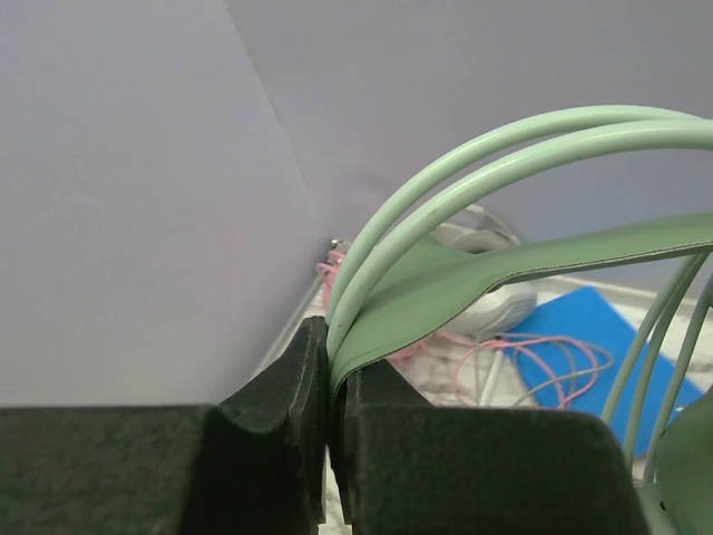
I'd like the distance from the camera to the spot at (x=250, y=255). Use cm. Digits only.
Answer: 67.5
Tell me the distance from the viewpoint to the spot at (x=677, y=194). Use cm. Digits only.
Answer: 47.7
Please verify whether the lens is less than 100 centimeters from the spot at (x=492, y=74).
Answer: yes
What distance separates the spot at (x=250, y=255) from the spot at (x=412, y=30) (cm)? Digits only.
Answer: 38.6
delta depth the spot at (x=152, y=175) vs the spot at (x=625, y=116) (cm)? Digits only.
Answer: 41.3
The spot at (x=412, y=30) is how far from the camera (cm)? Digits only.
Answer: 47.5
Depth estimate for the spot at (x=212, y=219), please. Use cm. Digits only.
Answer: 59.6
